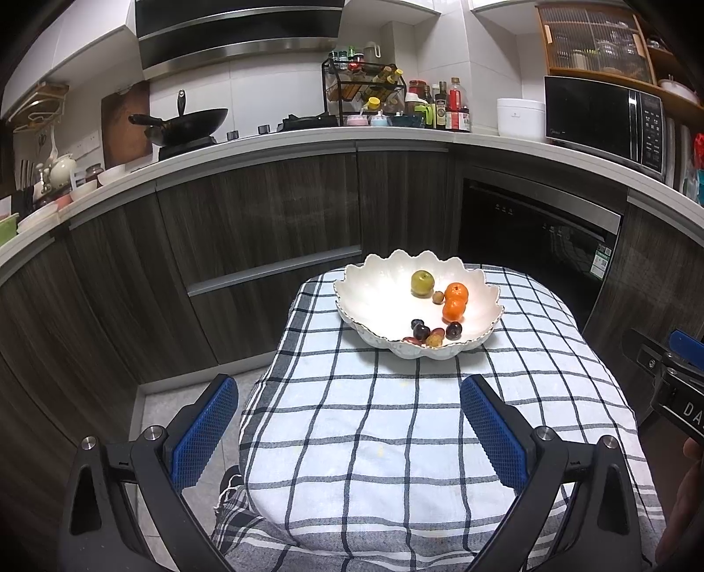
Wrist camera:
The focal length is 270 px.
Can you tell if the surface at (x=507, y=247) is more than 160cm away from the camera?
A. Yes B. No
B
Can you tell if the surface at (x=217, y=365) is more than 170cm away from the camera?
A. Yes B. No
B
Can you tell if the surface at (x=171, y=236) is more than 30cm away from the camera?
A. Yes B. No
A
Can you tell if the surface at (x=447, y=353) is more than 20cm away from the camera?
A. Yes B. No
A
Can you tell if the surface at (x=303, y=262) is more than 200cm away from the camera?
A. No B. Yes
A
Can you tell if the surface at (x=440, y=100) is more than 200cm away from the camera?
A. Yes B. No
B
